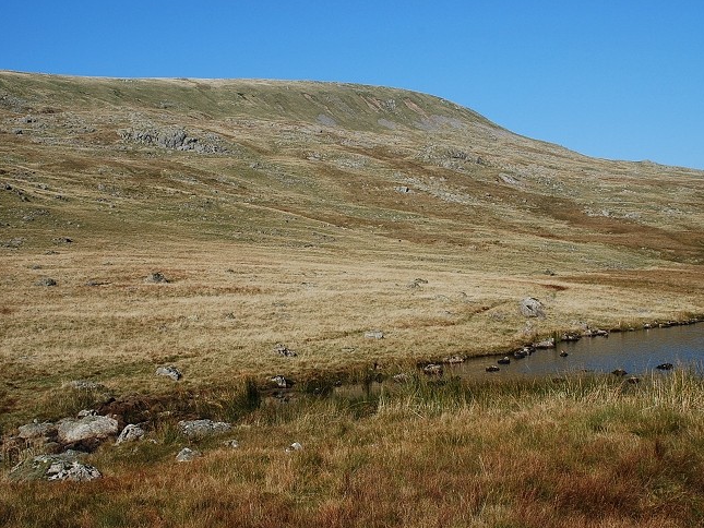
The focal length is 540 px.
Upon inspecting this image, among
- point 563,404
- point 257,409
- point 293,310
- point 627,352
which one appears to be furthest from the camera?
point 293,310

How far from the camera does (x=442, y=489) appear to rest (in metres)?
8.30

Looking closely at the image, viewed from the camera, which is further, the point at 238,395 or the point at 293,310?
the point at 293,310

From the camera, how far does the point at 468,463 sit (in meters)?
9.40

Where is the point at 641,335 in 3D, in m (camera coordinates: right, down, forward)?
(23.69, 5.87, 43.88)

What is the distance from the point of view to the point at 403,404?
1755 centimetres

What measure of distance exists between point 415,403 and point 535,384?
6.67 metres

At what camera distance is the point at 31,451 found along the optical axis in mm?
16354

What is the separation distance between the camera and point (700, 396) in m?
13.4

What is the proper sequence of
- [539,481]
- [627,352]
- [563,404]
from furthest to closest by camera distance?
[627,352] → [563,404] → [539,481]

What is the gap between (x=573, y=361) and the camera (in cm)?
3562

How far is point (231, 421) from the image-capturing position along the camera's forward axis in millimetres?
19902

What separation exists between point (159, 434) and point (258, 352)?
1868cm

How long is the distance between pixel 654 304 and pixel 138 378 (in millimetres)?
49015

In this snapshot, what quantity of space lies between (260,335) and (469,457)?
101 feet

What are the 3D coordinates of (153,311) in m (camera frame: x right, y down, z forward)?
(-16.01, 3.85, 44.34)

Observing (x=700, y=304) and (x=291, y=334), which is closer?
(x=291, y=334)

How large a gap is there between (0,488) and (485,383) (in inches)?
697

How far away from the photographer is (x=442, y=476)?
28.8 ft

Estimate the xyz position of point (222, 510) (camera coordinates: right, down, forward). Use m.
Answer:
(-1.94, 3.69, 8.20)

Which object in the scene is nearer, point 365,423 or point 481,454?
point 481,454

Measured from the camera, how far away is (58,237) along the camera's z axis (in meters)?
80.4

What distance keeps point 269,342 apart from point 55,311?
18.0m
